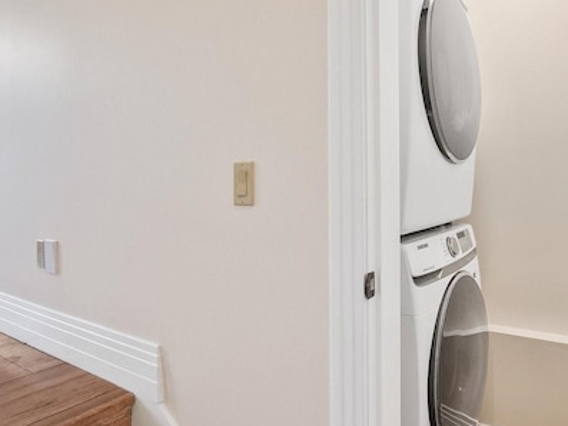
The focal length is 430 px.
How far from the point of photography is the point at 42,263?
5.68 feet

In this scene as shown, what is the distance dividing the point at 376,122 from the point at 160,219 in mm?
704

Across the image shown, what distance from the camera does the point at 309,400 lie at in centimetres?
95

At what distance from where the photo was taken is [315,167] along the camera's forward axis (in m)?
0.90

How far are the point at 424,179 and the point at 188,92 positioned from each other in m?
0.67

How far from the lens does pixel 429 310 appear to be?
108cm

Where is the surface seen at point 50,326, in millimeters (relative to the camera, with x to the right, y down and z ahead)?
(-841, 410, 1711)

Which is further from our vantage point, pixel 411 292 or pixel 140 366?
pixel 140 366

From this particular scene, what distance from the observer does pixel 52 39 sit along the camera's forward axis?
1653mm

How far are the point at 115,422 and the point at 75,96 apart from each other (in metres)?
1.05

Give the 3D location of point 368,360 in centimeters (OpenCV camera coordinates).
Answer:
(17, 29, 86)

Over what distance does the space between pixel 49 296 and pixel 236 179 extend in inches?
42.3

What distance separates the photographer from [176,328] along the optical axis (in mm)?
1239

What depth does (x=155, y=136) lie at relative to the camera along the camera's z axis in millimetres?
1260

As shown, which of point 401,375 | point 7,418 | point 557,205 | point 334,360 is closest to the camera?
point 334,360

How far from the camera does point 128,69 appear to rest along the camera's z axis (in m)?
1.33

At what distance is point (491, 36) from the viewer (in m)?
1.66

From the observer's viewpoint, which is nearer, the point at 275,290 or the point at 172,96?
the point at 275,290

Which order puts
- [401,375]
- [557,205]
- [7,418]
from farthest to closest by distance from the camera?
[557,205] → [7,418] → [401,375]

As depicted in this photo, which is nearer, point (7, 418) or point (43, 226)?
point (7, 418)

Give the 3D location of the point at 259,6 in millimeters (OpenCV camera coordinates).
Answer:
(-54, -481, 975)

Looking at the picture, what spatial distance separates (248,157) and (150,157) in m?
0.39

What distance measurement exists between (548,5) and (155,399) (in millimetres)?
1952
